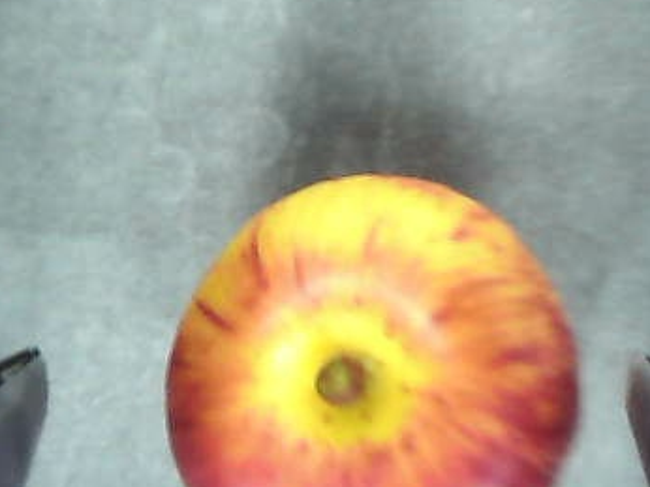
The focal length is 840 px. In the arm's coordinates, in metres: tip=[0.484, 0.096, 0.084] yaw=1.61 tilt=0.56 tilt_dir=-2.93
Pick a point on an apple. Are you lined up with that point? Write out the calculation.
Apple: pixel (371, 382)
Spot straight below the gripper: (356, 373)
Offset right in the picture ≈ 0.002 m
Offset up in the picture ≈ -0.001 m
Picture right, in the arm's axes = (cos(yaw), sin(yaw)) = (cos(1.61), sin(1.61)) = (-0.039, 0.999)
Picture up, in the arm's axes = (-sin(yaw), cos(yaw)) = (-0.999, -0.039)
Move = offset right × picture right + offset up × picture up = 0.002 × (-0.039, 0.999) + (-0.001) × (-0.999, -0.039) = (0.001, 0.002) m
Target = tip + move = (0.484, 0.096) + (0.001, 0.002) = (0.485, 0.098) m
Distance to move = √(0.001² + 0.002²) = 0.002 m
Lined up (within 0.02 m)? 0.002 < 0.02, so yes
